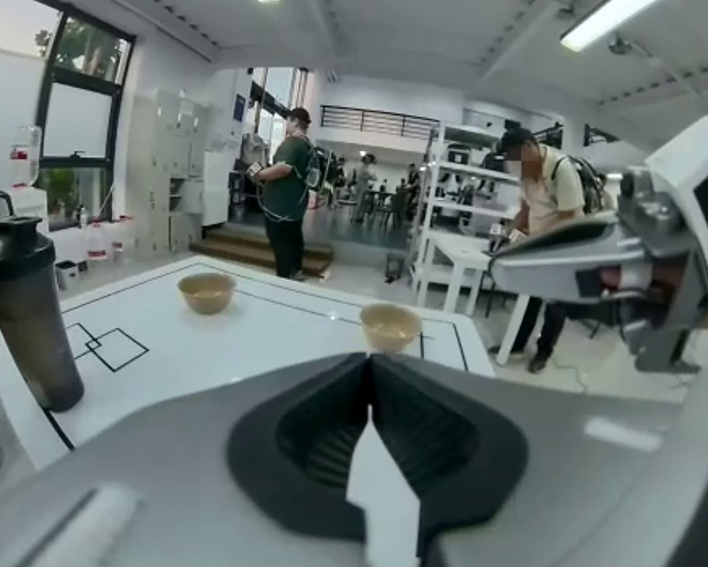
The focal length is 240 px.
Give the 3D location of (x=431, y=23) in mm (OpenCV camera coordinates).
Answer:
(787, -2597, 1551)

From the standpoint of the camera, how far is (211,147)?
3113mm

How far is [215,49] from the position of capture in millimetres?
2269

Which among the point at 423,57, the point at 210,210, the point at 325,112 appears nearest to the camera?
the point at 423,57

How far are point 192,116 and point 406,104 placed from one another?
4.415 metres

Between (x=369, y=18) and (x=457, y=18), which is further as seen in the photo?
(x=369, y=18)

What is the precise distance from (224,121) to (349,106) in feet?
9.404

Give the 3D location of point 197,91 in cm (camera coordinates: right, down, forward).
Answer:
(-227.1, -255.2, 243.4)

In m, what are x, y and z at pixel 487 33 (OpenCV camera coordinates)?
(1.390, -2.482, 1.476)

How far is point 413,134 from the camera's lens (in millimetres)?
4733

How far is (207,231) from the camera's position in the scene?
10.192 ft

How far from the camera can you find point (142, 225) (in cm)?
213.1

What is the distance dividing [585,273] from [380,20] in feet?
10.190

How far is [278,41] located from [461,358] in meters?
3.936

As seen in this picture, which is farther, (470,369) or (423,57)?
(423,57)

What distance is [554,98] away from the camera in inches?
82.80

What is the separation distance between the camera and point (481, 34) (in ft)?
5.029

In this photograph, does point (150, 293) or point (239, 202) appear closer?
point (150, 293)

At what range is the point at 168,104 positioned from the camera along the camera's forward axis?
1.771 m

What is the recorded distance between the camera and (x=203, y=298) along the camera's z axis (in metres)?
0.420

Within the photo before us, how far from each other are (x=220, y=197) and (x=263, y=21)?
2373 millimetres

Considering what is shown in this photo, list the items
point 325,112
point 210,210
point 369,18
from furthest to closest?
1. point 325,112
2. point 210,210
3. point 369,18

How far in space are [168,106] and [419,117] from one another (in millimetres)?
4835
